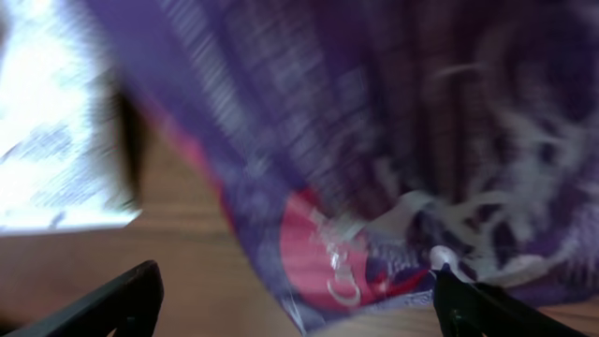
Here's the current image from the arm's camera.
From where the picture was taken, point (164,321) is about 235 mm away.
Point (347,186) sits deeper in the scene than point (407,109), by 21 mm.
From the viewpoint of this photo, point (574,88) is 101 mm away.
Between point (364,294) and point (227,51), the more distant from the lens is point (364,294).
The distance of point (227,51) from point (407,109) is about 74 mm.
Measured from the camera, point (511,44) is 100 mm away.
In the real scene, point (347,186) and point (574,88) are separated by 87 mm, point to point.
